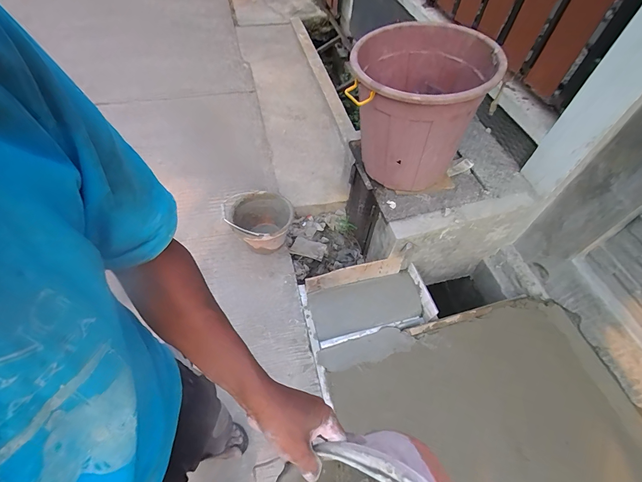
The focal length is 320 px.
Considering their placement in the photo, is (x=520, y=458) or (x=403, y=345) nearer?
(x=520, y=458)

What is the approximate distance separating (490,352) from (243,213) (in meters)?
1.168

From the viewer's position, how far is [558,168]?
1.194 meters

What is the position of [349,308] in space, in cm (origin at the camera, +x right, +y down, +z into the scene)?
(11.5, 27.6, 129.8)

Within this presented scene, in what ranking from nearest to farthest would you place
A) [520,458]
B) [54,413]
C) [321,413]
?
[54,413] → [321,413] → [520,458]

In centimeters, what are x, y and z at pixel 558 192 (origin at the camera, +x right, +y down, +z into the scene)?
(89.3, -18.2, 119.9)

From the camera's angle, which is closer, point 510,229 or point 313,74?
point 510,229

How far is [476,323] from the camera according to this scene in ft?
4.096

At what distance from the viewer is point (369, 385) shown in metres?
1.137

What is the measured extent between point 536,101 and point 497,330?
3.101ft

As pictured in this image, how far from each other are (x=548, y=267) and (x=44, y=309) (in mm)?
1554

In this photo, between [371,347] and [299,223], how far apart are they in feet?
2.358

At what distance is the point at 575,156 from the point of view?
1.137 m

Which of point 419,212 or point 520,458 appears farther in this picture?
point 419,212

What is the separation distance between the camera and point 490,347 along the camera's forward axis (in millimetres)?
1189

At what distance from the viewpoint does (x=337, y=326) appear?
1261mm

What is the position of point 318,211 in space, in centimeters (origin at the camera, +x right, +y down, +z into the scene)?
(-1.4, -15.1, 165.4)

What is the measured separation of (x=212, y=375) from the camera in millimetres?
347

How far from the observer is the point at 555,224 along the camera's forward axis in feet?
4.064

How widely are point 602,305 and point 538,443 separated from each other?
555mm

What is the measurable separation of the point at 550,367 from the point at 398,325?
522mm

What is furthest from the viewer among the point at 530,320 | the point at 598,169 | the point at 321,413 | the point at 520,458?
the point at 530,320

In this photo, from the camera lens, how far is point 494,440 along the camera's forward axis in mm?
981
